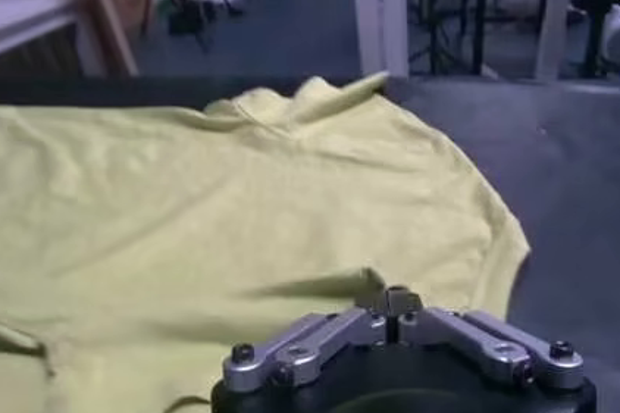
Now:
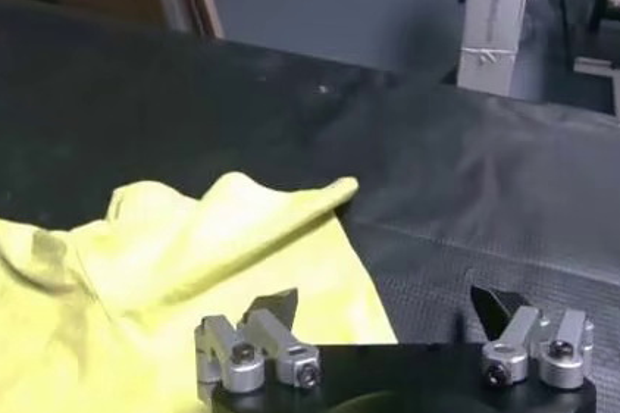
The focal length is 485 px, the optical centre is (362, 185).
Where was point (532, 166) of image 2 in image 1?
[406, 101]
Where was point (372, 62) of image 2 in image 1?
hidden
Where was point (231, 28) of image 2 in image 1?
hidden
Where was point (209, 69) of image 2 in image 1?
[178, 89]
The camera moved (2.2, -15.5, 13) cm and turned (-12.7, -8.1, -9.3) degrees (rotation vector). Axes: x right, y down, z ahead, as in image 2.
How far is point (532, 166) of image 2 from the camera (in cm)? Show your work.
Same point in image 1: (406, 101)
Lens distortion: small
Without the rotation = (406, 101) rotated by (12.7, 8.1, 9.3) degrees = (505, -5)
Parallax in y = -5 − 166 = -171 px
Pixels from centre = -5 − 185 = -190 px
Depth = (focal length × move down − pixels from centre × move ahead) ÷ parallax = (485 × (-15.5) − (-190) × 13) ÷ (-171) = (-7517.5 − (-2470)) ÷ (-171) = -5047.5 ÷ (-171) = 29.5 cm
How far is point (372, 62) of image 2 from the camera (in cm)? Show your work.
Same point in image 1: hidden, so can't triangulate
Depth ≈ 185.0 cm
